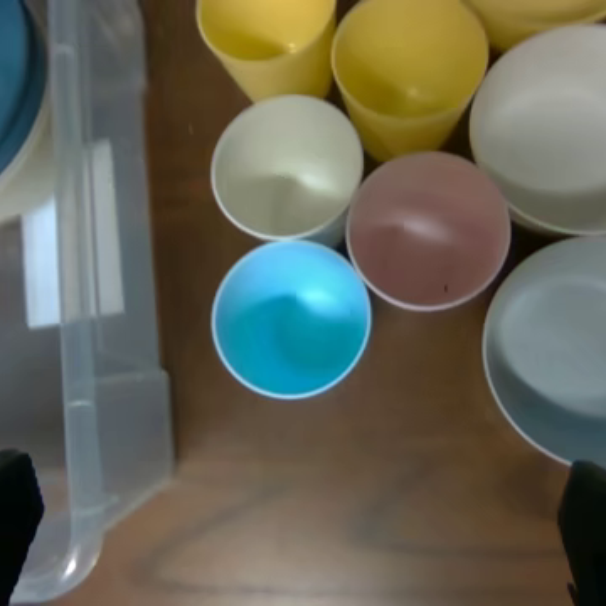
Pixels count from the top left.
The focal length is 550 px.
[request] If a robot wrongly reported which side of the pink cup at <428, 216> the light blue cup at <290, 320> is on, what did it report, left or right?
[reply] right
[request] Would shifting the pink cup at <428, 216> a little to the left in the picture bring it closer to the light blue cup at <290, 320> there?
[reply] yes
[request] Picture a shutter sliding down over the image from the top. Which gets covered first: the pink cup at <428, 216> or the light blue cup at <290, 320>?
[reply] the pink cup
